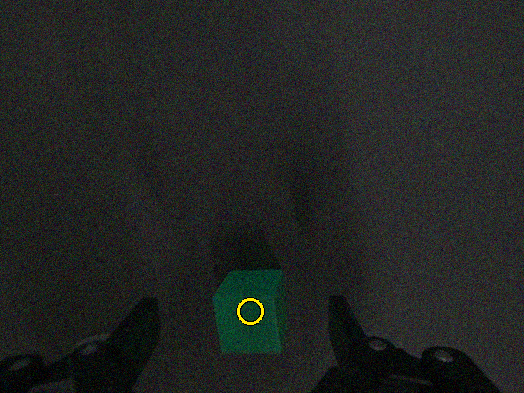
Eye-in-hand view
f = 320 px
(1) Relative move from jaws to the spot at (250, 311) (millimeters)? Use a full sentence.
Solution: The three-part move needed to put the fingertips on the spot at (250, 311) is 2mm to the right, 1mm up and 7mm forward.
